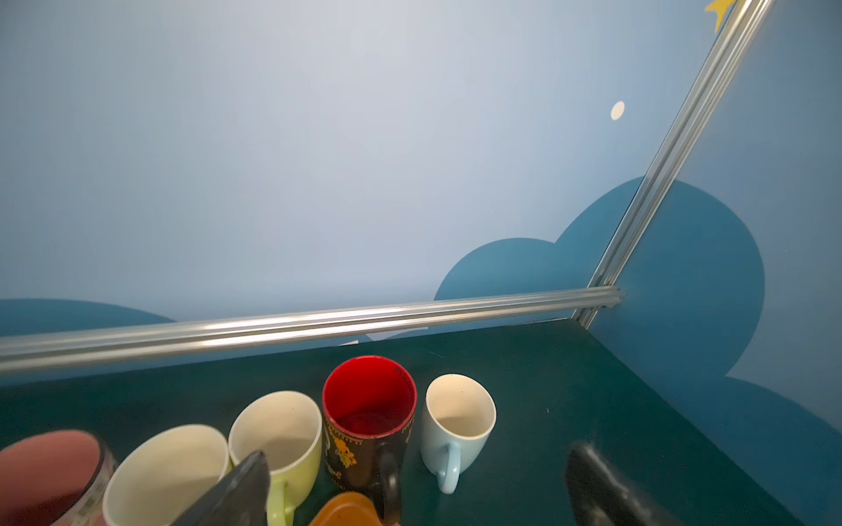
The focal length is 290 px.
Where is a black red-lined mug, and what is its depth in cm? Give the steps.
Location: (360, 450)
Edge pixels: (325, 432), (406, 444)
Size in pixels = √((406 − 325)² + (444 − 432)²) = 82 px
Physical size ≈ 8.2 cm
Depth = focal length × physical size ÷ size in pixels = 290 × 8.2 ÷ 82 = 29.0 cm
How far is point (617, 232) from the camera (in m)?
0.619
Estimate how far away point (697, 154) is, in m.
0.524
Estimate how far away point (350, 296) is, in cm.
48.4
